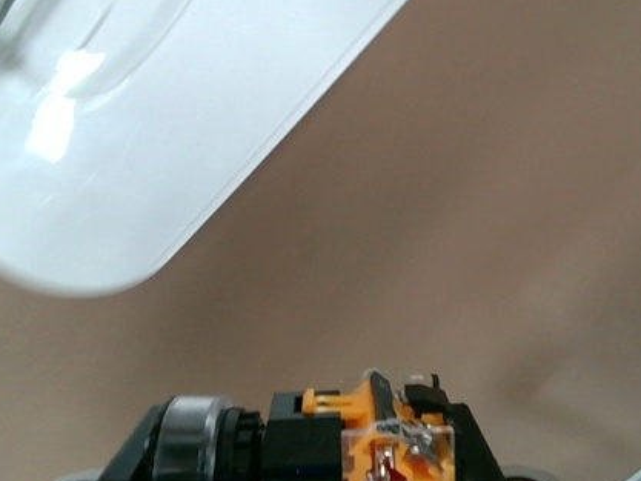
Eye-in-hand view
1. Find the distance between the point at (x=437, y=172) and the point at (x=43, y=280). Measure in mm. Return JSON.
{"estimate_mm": 295}
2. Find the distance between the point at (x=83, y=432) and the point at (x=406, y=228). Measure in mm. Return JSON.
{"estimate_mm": 382}
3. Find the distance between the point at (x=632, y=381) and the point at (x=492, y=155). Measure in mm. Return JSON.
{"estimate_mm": 326}
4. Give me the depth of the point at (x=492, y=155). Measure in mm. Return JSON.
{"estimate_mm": 469}
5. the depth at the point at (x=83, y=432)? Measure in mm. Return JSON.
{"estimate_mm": 608}
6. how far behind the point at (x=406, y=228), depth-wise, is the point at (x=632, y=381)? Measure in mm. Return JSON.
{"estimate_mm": 118}
